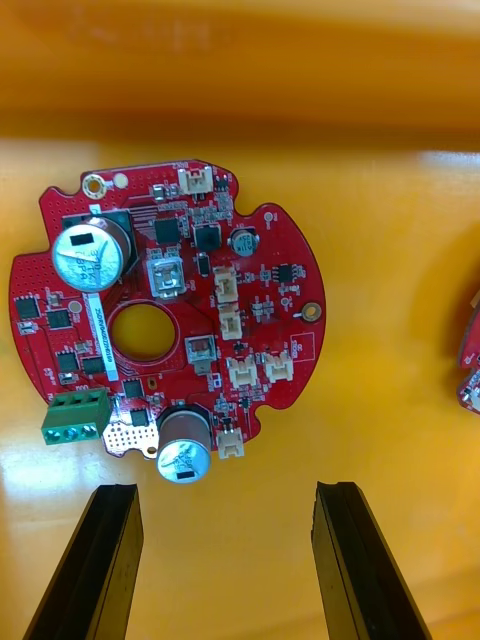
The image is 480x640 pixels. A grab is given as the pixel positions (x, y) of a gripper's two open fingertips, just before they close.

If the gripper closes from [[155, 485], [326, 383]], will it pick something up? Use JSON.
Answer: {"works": false, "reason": "slips"}

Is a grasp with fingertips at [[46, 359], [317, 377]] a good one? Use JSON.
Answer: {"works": true}

